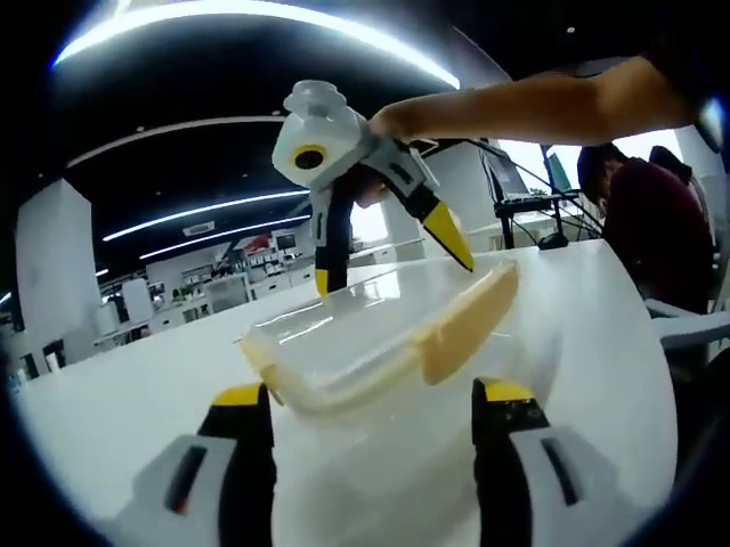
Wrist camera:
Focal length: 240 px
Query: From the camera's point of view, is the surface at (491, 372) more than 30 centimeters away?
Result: no
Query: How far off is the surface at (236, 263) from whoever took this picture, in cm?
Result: I'd say 512.5 centimeters.
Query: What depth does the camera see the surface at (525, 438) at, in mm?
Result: Estimated at 47 millimeters.
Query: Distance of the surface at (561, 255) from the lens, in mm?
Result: The surface at (561, 255) sits about 415 millimeters away.
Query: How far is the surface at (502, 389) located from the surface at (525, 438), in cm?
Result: Looks like 3.3 centimeters.
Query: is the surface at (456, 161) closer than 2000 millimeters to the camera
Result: no
